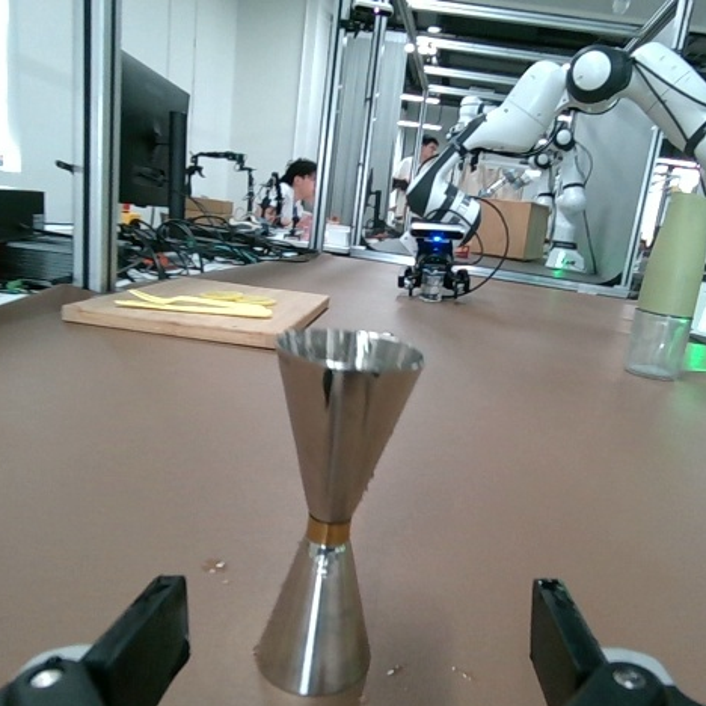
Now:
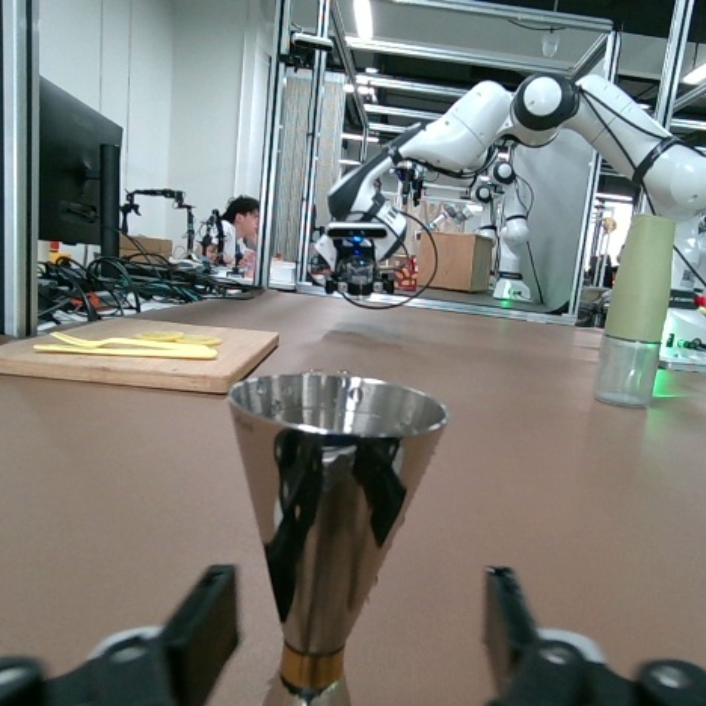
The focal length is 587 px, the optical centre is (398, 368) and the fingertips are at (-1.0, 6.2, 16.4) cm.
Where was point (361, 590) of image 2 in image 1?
[363, 481]
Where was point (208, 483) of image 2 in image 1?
[261, 422]
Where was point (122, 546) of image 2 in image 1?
[192, 465]
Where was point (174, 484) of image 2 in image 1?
[233, 421]
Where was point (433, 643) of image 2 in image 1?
[441, 553]
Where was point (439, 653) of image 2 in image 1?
[444, 560]
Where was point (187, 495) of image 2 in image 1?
[243, 430]
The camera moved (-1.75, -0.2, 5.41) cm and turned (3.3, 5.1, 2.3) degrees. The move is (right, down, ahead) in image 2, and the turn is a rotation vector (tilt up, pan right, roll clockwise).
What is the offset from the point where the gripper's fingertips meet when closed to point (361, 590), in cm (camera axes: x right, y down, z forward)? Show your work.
Match in image 1: (363, 481)
Lens distortion: small
Without the rotation = (363, 481) rotated by (-3.3, -5.1, -2.3) degrees = (315, 520)
Parallax in y = 520 - 590 = -70 px
Pixels from centre = 520 - 368 = 152 px
Depth = (focal length * move down - pixels from centre * move ahead) / parallax = (587 * (-0.2) - 152 * 5.41) / (-70) = (-117.4 - 822.32) / (-70) = -939.72 / (-70) = 13.4 cm
Right of the camera = (x - centre x) * depth / focal length = (361 - 398) * 13.4 / 587 = -0.8 cm
Down from the camera = (y - centre y) * depth / focal length = (590 - 368) * 13.4 / 587 = 5.1 cm
From the fingertips = (right, down, depth) - fingertips = (-0.8, 5.1, 13.4) - (-1.0, 6.2, 16.4) = (0.2, -1.1, -3.0) cm
If I closed now, would that point be between the fingertips? maybe
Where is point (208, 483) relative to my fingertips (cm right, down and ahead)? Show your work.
Match in image 1: (261, 422)
Lens distortion: small
Without the rotation = (261, 422) rotated by (-3.3, -5.1, -2.3) degrees = (206, 465)
Parallax in y = 465 - 483 = -18 px
Pixels from centre = 465 - 368 = 97 px
Depth = (focal length * move down - pixels from centre * move ahead) / parallax = (587 * (-0.2) - 97 * 5.41) / (-18) = (-117.4 - 524.77) / (-18) = -642.17 / (-18) = 35.7 cm
Right of the camera = (x - centre x) * depth / focal length = (208 - 398) * 35.7 / 587 = -11.6 cm
Down from the camera = (y - centre y) * depth / focal length = (483 - 368) * 35.7 / 587 = 7.0 cm
From the fingertips = (right, down, depth) - fingertips = (-11.6, 7.0, 35.7) - (-1.0, 6.2, 16.4) = (-10.6, 0.8, 19.3) cm
If I closed now, would that point be between the fingertips? no
